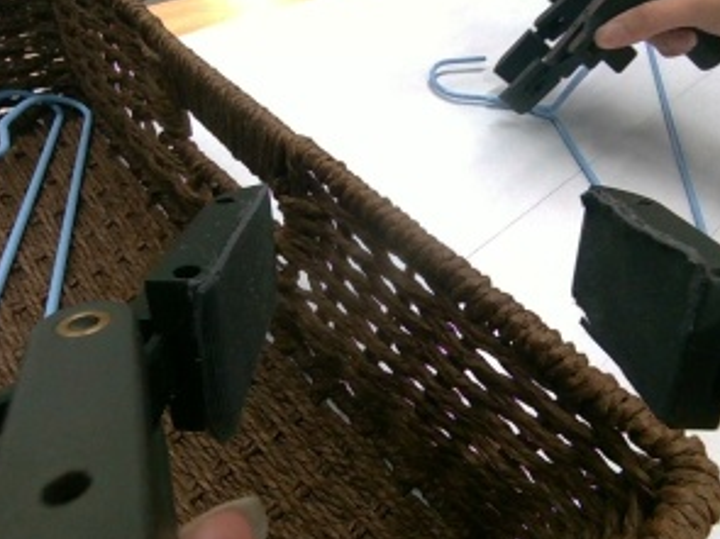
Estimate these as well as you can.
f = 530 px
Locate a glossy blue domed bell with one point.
no glossy blue domed bell visible
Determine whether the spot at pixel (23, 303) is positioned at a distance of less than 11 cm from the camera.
no
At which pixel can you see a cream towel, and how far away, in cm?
not in the image
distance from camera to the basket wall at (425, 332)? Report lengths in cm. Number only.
16.1
